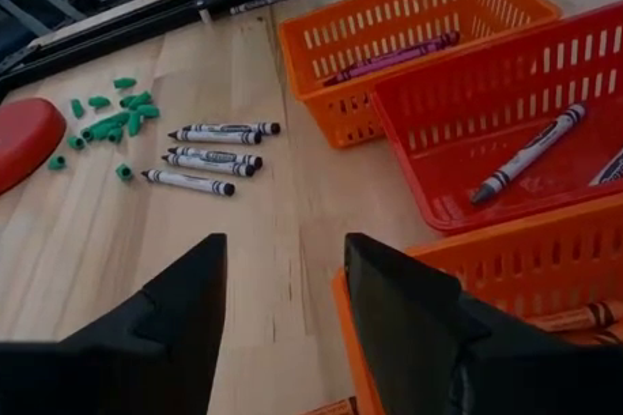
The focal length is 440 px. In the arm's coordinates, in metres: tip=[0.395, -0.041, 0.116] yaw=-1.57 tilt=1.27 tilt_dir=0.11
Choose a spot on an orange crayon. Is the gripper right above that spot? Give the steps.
Orange crayon: pixel (600, 313)
Spot straight below the gripper: below the picture
Gap right in the picture ≈ 0.100 m
Gap up in the picture ≈ 0.031 m
Picture right, in the arm's axes = (cos(yaw), sin(yaw)) = (cos(-1.57), sin(-1.57)) = (0.001, -1.000)
Picture up, in the arm's axes = (-sin(yaw), cos(yaw)) = (1.000, 0.001)
Move = gap right · picture right + gap up · picture up = 0.100 · (0.001, -1.000) + 0.031 · (1.000, 0.001) = (0.031, -0.100) m
Target = tip + move = (0.395, -0.041) + (0.031, -0.100) = (0.426, -0.141) m
Distance to move = √(0.031² + (-0.100)²) = 0.105 m
Lined up (within 0.02 m)? 0.105 ≥ 0.02, so no
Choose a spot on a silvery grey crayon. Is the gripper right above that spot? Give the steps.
Silvery grey crayon: pixel (567, 120)
Spot straight below the gripper: below the picture
Gap right in the picture ≈ 0.142 m
Gap up in the picture ≈ 0.141 m
Picture right, in the arm's axes = (cos(yaw), sin(yaw)) = (cos(-1.57), sin(-1.57)) = (0.001, -1.000)
Picture up, in the arm's axes = (-sin(yaw), cos(yaw)) = (1.000, 0.001)
Move = gap right · picture right + gap up · picture up = 0.142 · (0.001, -1.000) + 0.141 · (1.000, 0.001) = (0.141, -0.142) m
Target = tip + move = (0.395, -0.041) + (0.141, -0.142) = (0.536, -0.183) m
Distance to move = √(0.141² + (-0.142)²) = 0.200 m
Lined up (within 0.02 m)? 0.200 ≥ 0.02, so no
